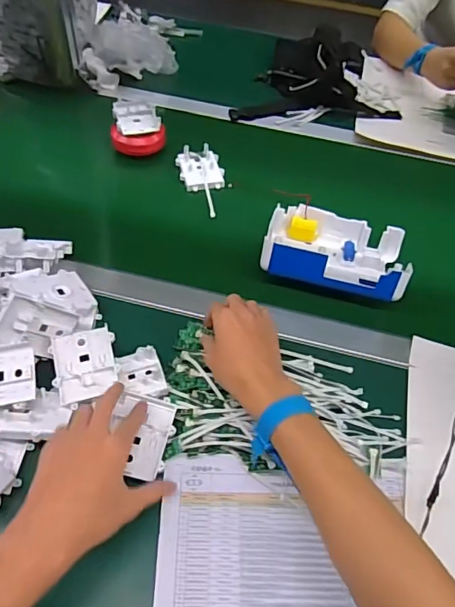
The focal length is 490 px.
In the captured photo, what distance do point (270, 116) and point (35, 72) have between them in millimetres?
431

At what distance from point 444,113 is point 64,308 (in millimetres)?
769

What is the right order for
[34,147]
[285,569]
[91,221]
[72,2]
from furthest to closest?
[91,221] → [34,147] → [72,2] → [285,569]

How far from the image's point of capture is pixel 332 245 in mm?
695

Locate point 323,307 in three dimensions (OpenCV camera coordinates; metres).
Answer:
(0.193, 0.007, 0.981)

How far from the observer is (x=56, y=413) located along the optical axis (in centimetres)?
50.1

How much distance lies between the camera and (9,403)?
484 millimetres

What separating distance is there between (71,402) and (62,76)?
2.111 ft

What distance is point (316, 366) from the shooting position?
0.569m

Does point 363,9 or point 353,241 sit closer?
point 353,241

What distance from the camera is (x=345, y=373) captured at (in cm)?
56.8

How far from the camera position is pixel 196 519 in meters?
0.461

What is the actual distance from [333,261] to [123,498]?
403mm

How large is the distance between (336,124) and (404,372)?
510 millimetres

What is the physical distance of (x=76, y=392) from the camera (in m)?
0.506

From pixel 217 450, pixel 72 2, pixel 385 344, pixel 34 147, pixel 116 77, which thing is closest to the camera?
pixel 217 450

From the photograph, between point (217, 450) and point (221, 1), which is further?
point (221, 1)

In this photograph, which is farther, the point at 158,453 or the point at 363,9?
the point at 363,9

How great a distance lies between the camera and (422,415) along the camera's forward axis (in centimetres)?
53.9

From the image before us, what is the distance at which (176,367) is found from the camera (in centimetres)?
55.3

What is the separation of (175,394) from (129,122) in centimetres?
45.7

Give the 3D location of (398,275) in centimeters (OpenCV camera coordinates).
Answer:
(20.5, -3.4, 58.4)

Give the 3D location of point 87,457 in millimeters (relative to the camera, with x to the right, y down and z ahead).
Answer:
(-117, 129, 408)
